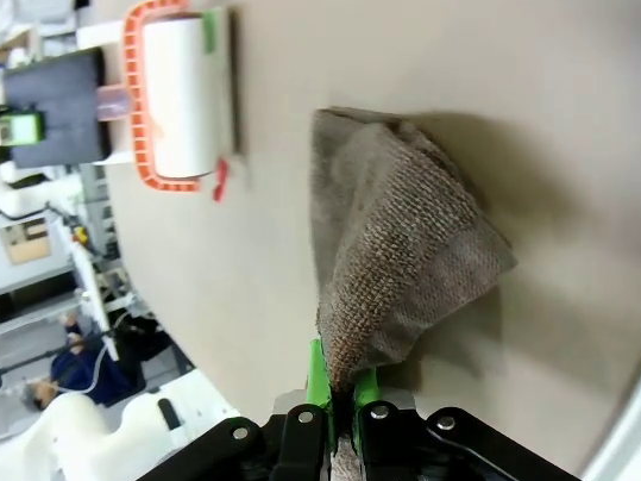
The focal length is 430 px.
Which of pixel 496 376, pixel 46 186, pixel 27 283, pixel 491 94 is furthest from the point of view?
pixel 27 283

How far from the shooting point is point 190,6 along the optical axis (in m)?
0.302

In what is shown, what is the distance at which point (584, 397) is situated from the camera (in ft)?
0.481

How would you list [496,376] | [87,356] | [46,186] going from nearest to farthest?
[496,376]
[46,186]
[87,356]

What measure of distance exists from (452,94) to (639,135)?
2.96 inches

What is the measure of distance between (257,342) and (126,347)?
207.8cm

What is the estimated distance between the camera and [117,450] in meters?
0.563

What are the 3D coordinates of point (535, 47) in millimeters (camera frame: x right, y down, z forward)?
(74, -66, 127)

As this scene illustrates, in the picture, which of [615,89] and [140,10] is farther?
[140,10]

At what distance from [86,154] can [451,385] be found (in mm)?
283

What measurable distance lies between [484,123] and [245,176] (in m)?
0.191

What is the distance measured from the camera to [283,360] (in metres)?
0.345

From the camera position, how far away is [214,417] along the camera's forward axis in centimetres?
68.3

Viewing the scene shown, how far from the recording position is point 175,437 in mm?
644

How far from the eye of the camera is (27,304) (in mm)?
4475

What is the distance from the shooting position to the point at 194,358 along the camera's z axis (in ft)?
1.840

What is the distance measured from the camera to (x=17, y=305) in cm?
438.7

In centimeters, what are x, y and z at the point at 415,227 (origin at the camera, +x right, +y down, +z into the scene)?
(2.5, -0.3, 11.1)

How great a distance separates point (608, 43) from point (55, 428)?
2.659 ft

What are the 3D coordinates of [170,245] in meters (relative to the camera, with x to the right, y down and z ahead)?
(-0.175, 0.006, 0.489)

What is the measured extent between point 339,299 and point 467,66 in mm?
103

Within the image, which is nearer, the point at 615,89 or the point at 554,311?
the point at 615,89

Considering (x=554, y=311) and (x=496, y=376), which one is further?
(x=496, y=376)
